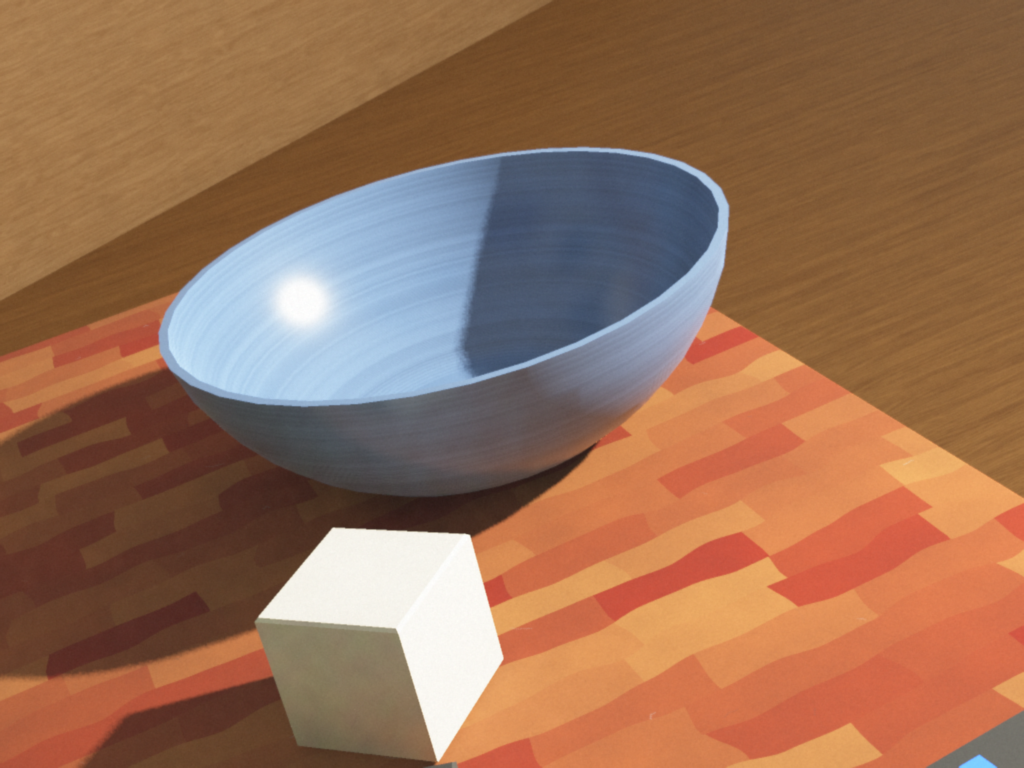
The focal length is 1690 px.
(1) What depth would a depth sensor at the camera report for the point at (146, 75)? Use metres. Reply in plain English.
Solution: Roughly 3.709 metres from the viewpoint.
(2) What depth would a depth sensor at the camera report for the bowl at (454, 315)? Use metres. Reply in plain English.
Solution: Roughly 0.606 metres from the viewpoint.
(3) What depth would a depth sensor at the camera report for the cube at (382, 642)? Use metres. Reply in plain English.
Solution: Roughly 0.395 metres from the viewpoint.
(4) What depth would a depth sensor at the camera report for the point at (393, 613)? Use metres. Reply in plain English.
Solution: Roughly 0.398 metres from the viewpoint.
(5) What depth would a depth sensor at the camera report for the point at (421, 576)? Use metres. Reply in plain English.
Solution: Roughly 0.410 metres from the viewpoint.
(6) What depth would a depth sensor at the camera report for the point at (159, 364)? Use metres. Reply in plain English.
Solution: Roughly 0.664 metres from the viewpoint.
